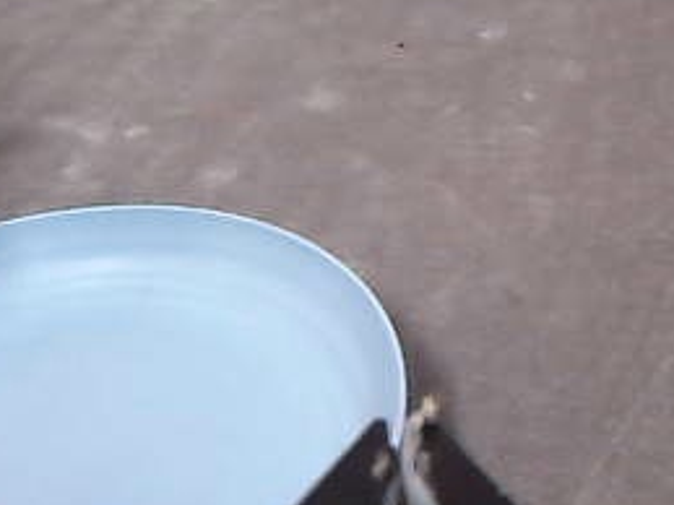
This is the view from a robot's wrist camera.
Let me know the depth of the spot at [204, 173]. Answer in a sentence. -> The spot at [204, 173] sits 44.1 centimeters from the camera.
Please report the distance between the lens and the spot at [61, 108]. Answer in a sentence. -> The estimated depth of the spot at [61, 108] from the camera is 50.2 centimeters.
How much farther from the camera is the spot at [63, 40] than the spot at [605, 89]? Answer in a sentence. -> The additional distance from the camera to the spot at [63, 40], beyond the spot at [605, 89], is 11.4 centimeters.
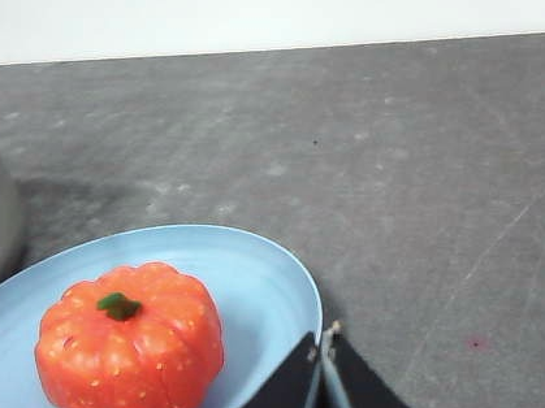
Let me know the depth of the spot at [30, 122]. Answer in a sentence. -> The spot at [30, 122] sits 66.5 centimeters from the camera.
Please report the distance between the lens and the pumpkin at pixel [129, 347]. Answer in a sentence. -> The estimated depth of the pumpkin at pixel [129, 347] from the camera is 24.3 centimeters.
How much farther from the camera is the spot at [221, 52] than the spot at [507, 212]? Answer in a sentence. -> The additional distance from the camera to the spot at [221, 52], beyond the spot at [507, 212], is 43.4 centimeters.
